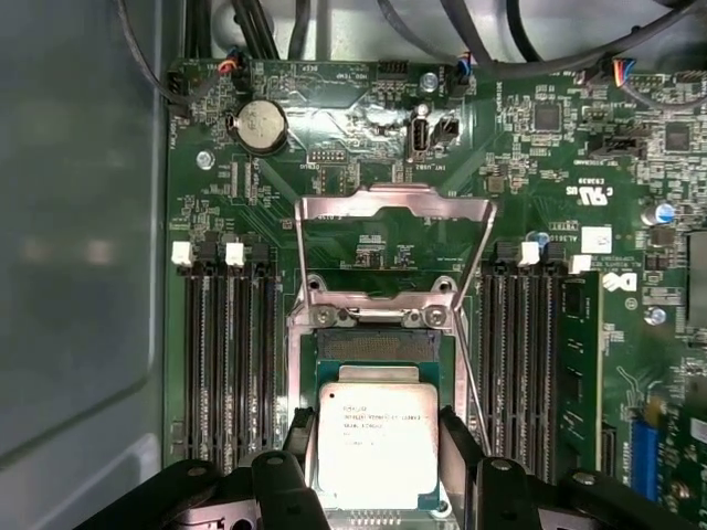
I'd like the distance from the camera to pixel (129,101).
around 15.5 centimetres
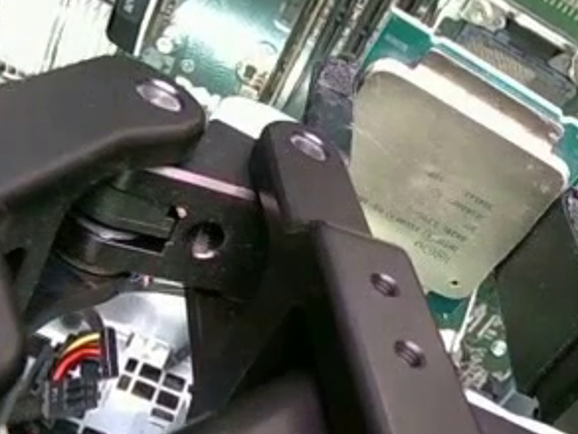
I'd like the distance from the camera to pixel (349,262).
around 9.0 centimetres
